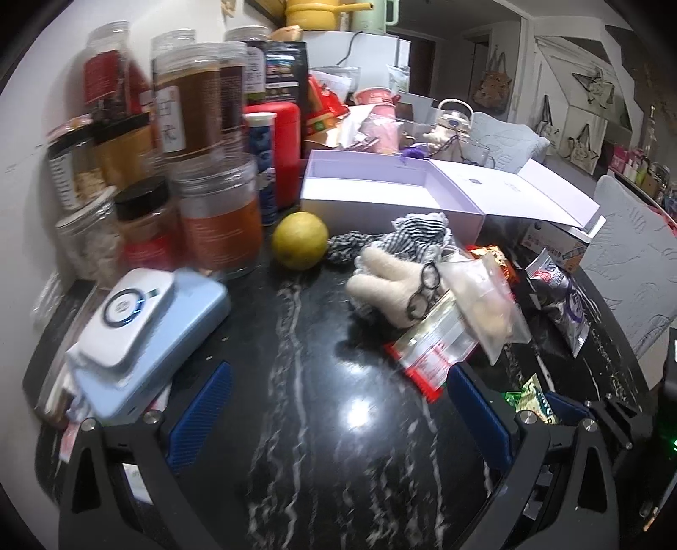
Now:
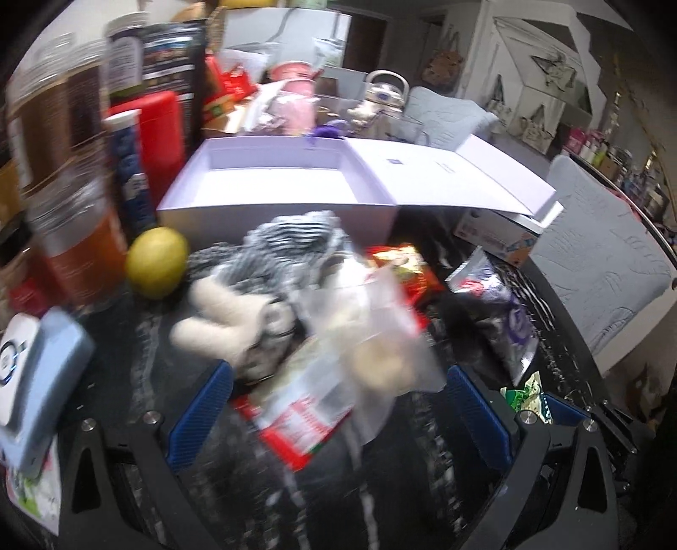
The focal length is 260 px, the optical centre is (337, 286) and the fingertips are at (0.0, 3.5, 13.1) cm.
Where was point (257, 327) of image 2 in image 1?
[418, 281]
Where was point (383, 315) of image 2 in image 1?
[490, 285]
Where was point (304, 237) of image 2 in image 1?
[430, 230]
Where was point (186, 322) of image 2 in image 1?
[357, 276]
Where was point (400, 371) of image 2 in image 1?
[504, 325]
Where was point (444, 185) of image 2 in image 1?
[515, 201]
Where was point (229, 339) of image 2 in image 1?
[398, 288]
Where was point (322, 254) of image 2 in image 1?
[441, 244]
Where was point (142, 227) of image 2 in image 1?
[269, 215]
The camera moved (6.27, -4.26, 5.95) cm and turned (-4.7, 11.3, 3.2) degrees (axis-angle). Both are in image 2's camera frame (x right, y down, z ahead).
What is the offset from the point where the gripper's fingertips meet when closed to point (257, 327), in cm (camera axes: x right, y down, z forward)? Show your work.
Same point in image 1: (418, 281)
Lens distortion: small
With the camera's turn undone = (418, 281) rotated by (4.7, -11.3, -3.2) degrees = (364, 257)
Shift in x = 364 − 257 = 107 px
Pixels from centre = 364 − 337 = 27 px
Depth = (focal length × move right − pixels from centre × move ahead) / shift = (260 × 6.27 − 27 × 5.95) / 107 = (1630.2 − 160.65) / 107 = 1469.55 / 107 = 13.7 cm
Right of the camera ≈ -4.4 cm
Down from the camera ≈ 2.3 cm
From the fingertips = (right, down, depth) − fingertips = (-4.4, 2.3, 13.7) − (0.0, 3.5, 13.1) = (-4.4, -1.2, 0.6) cm
Between the fingers? maybe
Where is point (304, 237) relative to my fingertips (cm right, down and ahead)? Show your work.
Same point in image 1: (430, 230)
Lens distortion: too large to triangulate
Depth ≈ 18.3 cm
Right of the camera = (x − centre x) × depth / focal length = (304 − 337) × 18.3 / 260 = -2.3 cm
Down from the camera = (y − centre y) × depth / focal length = (237 − 286) × 18.3 / 260 = -3.4 cm
From the fingertips = (right, down, depth) − fingertips = (-2.3, -3.4, 18.3) − (0.0, 3.5, 13.1) = (-2.3, -6.9, 5.2) cm
Between the fingers? no
